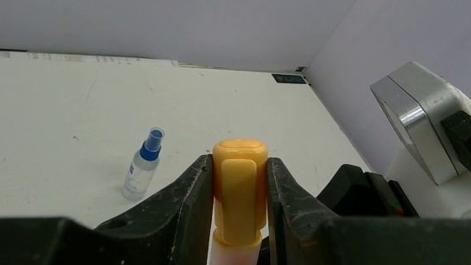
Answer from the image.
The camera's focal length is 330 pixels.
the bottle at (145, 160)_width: 29 millimeters
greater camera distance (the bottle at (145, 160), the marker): The bottle
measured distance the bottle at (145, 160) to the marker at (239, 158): 293 millimeters
